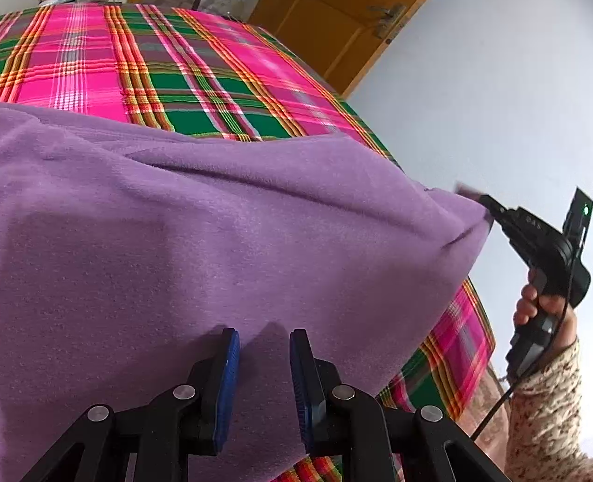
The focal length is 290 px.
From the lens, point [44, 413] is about 6.0 cm away.
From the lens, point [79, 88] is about 16.7 cm away.
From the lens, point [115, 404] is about 7.9 cm away.
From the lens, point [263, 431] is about 10.5 cm away.
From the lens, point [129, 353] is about 9.3 cm away.
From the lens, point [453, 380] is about 20.3 cm away.
